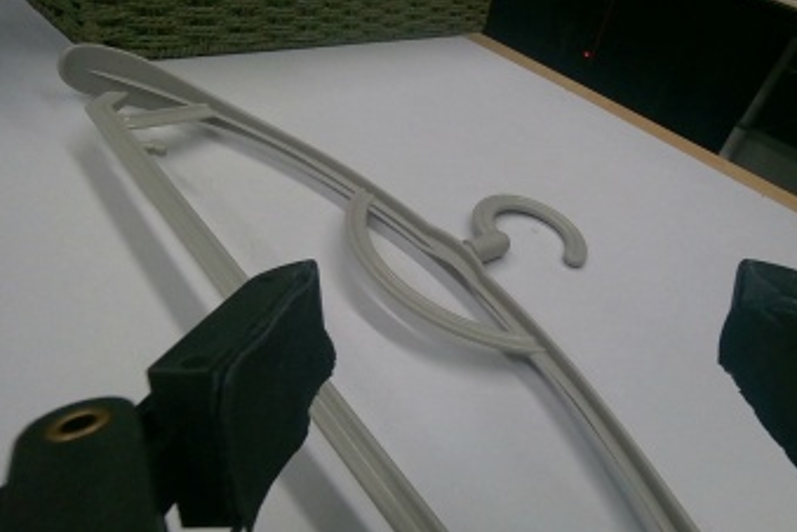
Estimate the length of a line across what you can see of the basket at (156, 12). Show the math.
True size ≈ 38.0 cm
Edges: (45, 15), (485, 15)
Size in the image = 485 − 45 = 440 px
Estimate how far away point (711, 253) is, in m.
0.32
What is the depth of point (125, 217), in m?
0.21
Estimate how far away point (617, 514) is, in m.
0.17
